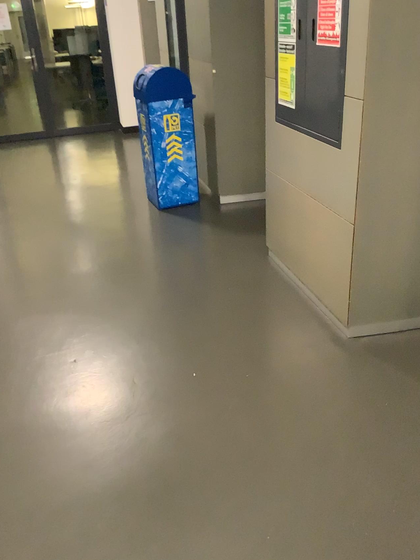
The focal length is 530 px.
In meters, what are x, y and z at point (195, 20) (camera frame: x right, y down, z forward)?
(-0.11, -1.93, 3.88)

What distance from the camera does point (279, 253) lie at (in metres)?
3.22

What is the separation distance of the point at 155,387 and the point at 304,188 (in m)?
1.22

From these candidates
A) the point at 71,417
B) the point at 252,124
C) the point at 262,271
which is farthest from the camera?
the point at 252,124

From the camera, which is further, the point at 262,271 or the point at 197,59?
the point at 197,59

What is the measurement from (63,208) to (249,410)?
301cm

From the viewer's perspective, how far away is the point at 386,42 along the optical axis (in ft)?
6.35

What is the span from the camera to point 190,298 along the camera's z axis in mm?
2951

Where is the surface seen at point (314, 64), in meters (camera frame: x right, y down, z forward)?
(0.46, -0.96, 2.34)

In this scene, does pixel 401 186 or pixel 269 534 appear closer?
pixel 269 534

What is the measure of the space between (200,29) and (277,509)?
3.41 m

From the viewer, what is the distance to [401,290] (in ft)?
7.95

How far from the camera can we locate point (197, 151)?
455 centimetres

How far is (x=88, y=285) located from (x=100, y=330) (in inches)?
21.2

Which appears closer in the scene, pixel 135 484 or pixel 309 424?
pixel 135 484

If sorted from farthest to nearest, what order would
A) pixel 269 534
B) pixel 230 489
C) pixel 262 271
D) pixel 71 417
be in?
pixel 262 271 → pixel 71 417 → pixel 230 489 → pixel 269 534

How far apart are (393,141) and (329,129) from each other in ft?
1.03

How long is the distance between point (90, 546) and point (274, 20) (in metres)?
2.47

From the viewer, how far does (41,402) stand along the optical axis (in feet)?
7.25

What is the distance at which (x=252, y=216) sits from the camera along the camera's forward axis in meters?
4.12

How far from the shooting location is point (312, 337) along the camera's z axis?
2531mm

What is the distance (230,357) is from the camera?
7.97 feet

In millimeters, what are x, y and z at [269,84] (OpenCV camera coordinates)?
(347, -1134, 3049)
